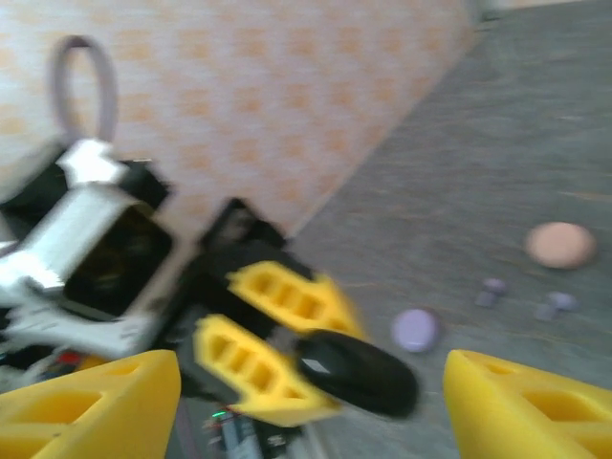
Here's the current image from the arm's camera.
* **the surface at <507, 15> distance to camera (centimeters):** 69.0
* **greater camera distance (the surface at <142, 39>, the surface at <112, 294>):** surface at <142, 39>
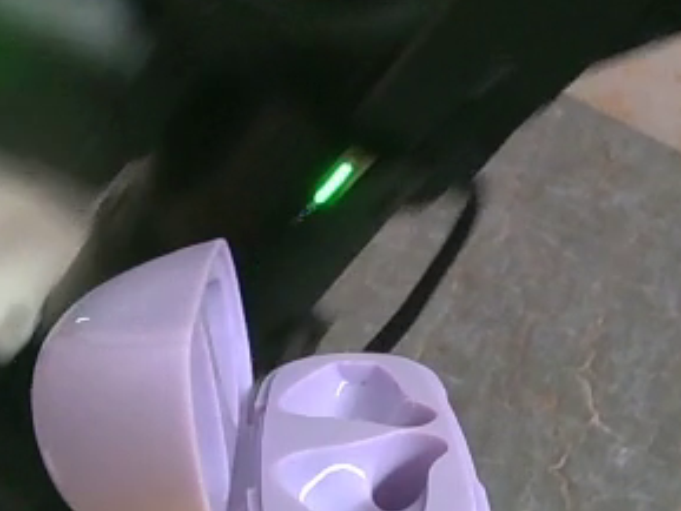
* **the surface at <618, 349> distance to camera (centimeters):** 53.1
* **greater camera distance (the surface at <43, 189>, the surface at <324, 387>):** surface at <43, 189>
